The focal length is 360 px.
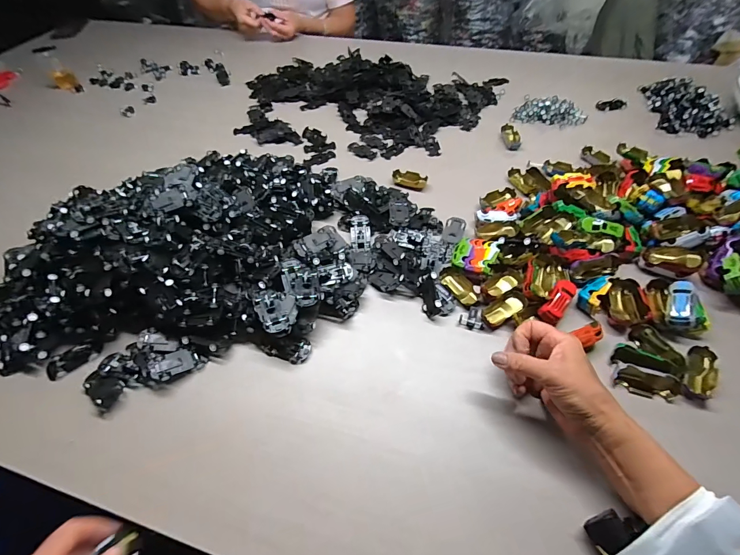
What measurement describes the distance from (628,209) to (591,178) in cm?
9.5

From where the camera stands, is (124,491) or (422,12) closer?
(124,491)

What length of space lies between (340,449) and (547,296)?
1.070 ft

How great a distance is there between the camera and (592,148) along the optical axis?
0.680 metres

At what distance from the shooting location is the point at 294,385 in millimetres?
433

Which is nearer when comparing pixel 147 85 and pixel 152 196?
pixel 152 196

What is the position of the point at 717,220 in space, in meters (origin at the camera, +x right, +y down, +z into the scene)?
(0.519, -0.086, 0.532)

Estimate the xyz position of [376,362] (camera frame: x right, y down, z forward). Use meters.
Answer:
(0.008, 0.107, 0.444)

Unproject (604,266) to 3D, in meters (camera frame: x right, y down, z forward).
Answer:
(0.336, -0.016, 0.512)

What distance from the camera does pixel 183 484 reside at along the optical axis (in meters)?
0.370

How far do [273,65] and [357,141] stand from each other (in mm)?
457

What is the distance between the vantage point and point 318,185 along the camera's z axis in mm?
601

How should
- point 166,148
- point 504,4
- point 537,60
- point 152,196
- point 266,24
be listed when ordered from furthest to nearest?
point 504,4 → point 266,24 → point 537,60 → point 166,148 → point 152,196

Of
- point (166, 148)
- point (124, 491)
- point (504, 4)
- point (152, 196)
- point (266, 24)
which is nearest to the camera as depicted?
point (124, 491)

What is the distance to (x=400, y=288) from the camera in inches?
20.11

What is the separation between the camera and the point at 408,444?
1.291 ft

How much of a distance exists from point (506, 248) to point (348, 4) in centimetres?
116.5

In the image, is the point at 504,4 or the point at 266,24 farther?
the point at 504,4

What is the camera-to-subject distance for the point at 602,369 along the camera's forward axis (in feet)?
1.423

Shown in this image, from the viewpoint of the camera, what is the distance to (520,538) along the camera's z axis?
336 millimetres

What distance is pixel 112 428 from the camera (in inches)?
16.28

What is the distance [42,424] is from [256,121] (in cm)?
66.5

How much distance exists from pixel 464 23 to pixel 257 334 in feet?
6.970
